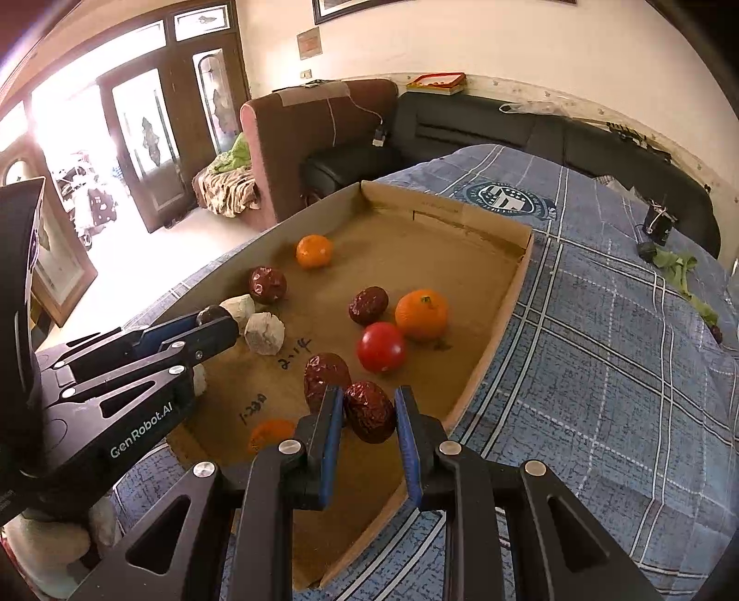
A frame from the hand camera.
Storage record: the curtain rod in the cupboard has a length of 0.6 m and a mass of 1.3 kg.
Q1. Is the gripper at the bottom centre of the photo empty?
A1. No, it is holding an item.

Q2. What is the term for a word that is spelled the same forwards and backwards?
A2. Such a word is called a palindrome.

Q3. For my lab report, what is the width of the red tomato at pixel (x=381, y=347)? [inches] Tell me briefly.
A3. I'd estimate 1.1 inches.

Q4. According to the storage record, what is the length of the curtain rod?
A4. The curtain rod has a length of 0.6 m.

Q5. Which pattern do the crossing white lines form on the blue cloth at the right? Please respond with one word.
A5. Plaid

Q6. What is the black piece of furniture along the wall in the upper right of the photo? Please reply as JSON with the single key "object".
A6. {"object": "sofa"}

